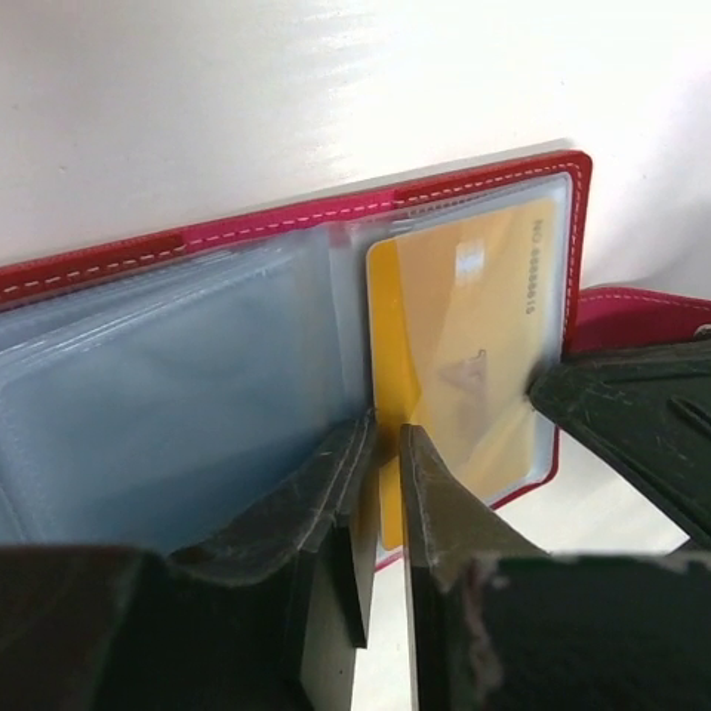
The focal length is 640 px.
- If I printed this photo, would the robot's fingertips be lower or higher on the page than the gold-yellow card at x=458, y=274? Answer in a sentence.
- In the photo, the robot's fingertips appear lower than the gold-yellow card at x=458, y=274.
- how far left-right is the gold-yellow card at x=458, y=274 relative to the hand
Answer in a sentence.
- The lateral shift required before the jaws line up with the gold-yellow card is 0.6 inches right.
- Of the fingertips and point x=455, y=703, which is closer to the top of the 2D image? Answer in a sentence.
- The fingertips are nearer the top of the 2D image than point x=455, y=703.
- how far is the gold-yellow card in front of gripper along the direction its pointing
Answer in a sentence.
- The forward offset of the gold-yellow card from the gripper's fingertips along the gripper's pointing direction is 1.1 inches.
